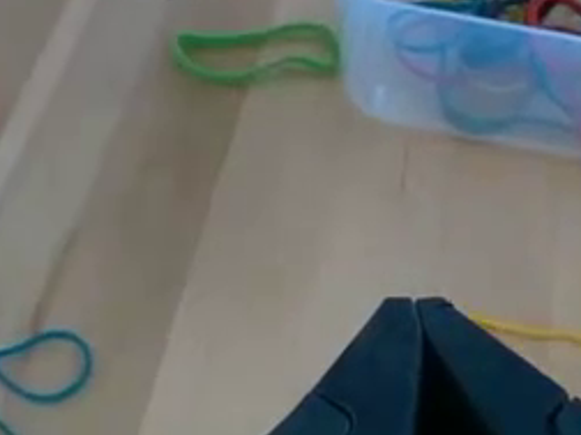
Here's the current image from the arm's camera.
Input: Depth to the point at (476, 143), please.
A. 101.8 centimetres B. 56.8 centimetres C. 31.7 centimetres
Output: C. 31.7 centimetres
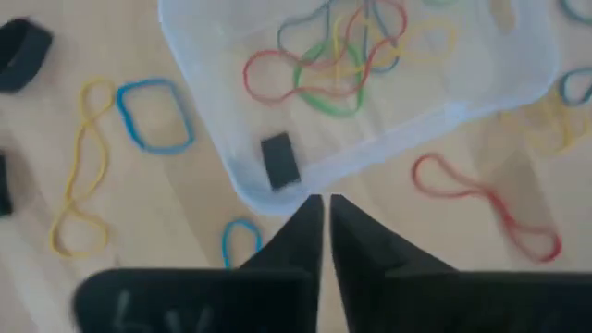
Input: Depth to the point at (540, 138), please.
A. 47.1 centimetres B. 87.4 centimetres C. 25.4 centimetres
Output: C. 25.4 centimetres
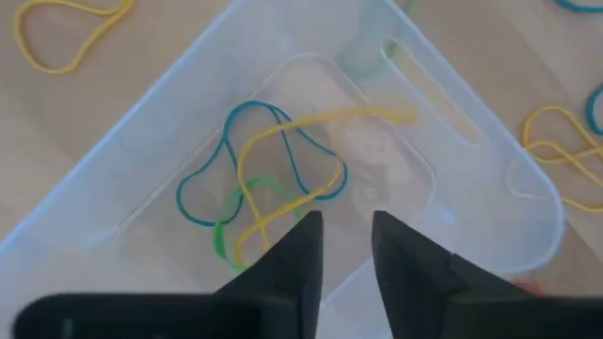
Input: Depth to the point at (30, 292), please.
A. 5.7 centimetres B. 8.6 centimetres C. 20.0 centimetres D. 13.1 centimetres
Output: C. 20.0 centimetres
